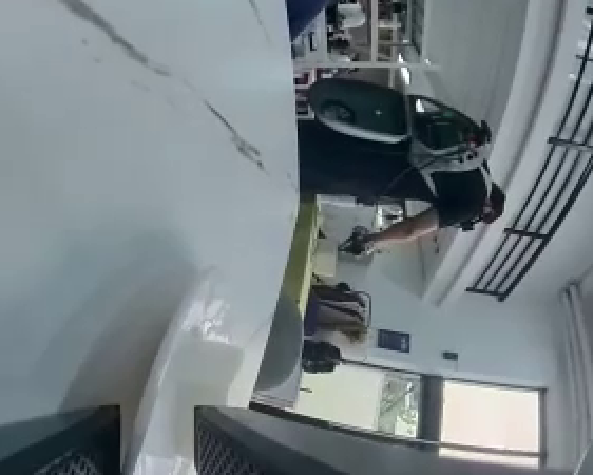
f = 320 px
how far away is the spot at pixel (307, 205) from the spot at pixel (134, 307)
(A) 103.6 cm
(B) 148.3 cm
B
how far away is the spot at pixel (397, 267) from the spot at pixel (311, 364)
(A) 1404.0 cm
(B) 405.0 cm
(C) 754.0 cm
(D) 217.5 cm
D
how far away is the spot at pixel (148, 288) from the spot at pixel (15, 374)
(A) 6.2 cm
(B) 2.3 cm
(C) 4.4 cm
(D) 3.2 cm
A
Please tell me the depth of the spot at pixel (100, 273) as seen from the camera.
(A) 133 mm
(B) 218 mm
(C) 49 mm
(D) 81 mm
D
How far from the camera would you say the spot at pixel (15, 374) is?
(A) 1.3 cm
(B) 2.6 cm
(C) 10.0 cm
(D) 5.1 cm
D
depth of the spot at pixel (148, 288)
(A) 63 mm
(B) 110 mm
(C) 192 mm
B
